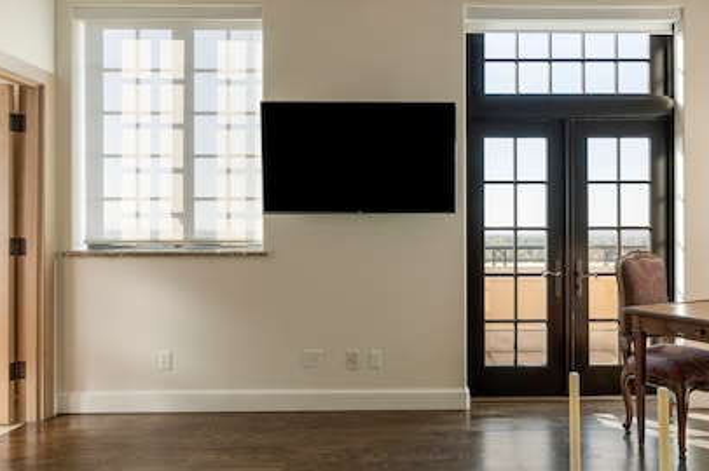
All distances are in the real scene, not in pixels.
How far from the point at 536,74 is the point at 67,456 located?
385 cm

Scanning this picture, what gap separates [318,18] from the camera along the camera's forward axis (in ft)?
13.7

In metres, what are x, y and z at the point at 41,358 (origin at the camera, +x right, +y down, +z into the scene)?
(-2.06, 0.81, 4.33)

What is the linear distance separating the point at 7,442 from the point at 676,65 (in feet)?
16.5

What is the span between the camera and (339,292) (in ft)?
13.9

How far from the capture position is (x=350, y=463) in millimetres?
3288

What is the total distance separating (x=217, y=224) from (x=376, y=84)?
58.7 inches

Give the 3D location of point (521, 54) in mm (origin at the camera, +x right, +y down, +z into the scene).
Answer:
(1232, -1335, 4275)

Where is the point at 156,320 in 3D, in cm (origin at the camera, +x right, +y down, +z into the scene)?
(-134, 58, 436)

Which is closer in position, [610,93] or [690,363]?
[690,363]

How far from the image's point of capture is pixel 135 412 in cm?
437

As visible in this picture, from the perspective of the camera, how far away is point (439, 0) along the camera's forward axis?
409 centimetres

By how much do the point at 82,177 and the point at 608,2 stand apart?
3903 millimetres

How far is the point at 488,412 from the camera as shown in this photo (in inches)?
159

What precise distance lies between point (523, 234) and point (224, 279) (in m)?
2.15

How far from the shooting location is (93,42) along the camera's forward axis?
4483 millimetres

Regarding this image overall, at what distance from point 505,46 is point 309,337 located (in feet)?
8.29

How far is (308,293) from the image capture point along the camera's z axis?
426 centimetres

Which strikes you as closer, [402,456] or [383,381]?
[402,456]

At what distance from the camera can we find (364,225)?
420cm
